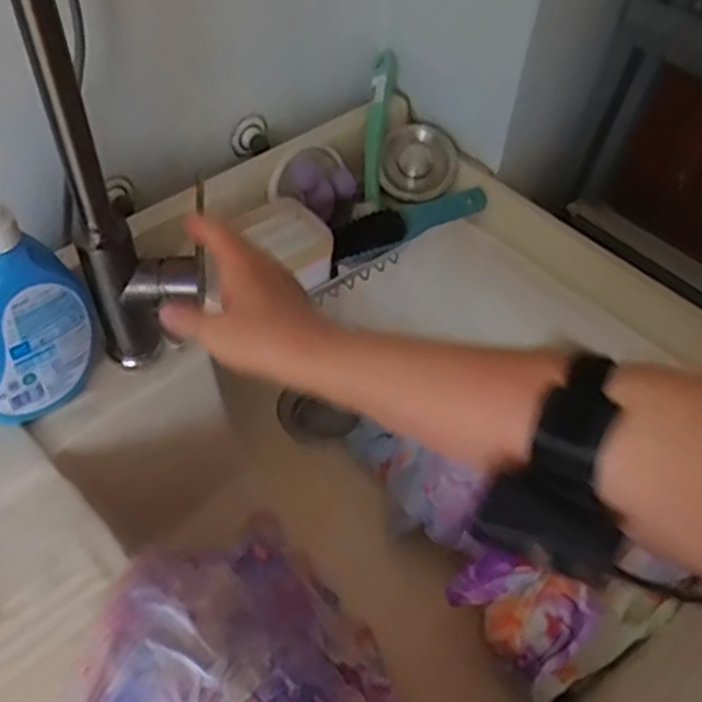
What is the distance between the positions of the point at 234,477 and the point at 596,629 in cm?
42.7

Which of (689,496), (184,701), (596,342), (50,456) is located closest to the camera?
(689,496)

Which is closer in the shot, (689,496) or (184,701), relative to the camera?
(689,496)

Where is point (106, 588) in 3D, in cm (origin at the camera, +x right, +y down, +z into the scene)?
(-16.5, 16.0, 49.2)

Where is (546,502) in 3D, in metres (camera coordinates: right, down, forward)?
(0.094, 0.073, 0.350)

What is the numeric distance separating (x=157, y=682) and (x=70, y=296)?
268 mm

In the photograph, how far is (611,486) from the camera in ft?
1.137

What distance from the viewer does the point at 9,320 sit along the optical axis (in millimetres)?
492

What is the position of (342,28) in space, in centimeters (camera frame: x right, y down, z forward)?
(-0.9, -32.9, 74.2)

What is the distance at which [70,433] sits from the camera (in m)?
0.605

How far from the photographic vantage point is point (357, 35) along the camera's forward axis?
0.750 metres

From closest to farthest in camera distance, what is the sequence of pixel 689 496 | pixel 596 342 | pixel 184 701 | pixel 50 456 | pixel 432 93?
pixel 689 496, pixel 184 701, pixel 50 456, pixel 596 342, pixel 432 93

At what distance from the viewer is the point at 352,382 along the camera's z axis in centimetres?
40.7

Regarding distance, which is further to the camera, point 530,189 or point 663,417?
point 530,189

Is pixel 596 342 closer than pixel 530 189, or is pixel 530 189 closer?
pixel 596 342

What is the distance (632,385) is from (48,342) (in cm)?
39.7

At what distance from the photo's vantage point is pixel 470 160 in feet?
2.437

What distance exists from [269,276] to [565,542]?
0.738ft

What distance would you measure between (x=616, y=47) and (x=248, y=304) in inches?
17.75

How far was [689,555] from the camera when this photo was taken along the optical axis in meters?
0.332

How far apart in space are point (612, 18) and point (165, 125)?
0.442 meters

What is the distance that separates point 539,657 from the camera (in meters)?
0.580

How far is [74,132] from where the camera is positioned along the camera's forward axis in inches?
17.88
